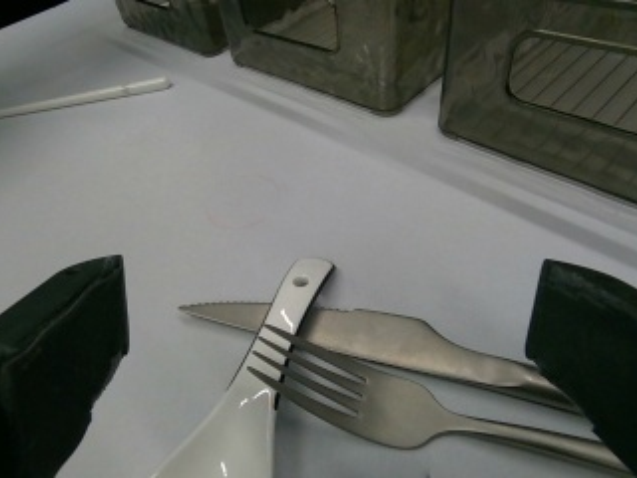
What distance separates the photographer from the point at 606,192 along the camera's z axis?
0.20 metres

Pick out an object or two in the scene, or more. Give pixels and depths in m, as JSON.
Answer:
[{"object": "spoon", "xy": [233, 449], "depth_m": 0.132}]

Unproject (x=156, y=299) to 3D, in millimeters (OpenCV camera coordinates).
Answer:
(-72, 27, 186)

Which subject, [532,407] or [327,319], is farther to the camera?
[327,319]

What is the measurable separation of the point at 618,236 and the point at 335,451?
138 mm

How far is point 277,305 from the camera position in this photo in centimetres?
16.1

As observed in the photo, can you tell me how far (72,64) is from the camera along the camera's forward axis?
37.1 centimetres

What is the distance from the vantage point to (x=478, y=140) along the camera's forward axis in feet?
0.73

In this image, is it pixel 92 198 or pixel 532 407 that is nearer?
pixel 532 407

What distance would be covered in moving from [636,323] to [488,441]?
8.4 cm

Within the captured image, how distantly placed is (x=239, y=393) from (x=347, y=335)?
4.5 centimetres

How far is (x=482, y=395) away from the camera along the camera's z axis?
0.14m

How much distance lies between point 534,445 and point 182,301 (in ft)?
0.45

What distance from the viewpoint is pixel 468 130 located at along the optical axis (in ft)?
0.73

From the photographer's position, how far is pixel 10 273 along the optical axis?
20.8 centimetres

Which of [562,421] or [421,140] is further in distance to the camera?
[421,140]

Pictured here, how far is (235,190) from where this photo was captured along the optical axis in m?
0.23

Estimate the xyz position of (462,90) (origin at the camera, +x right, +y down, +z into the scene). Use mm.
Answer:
(68, -71, 212)
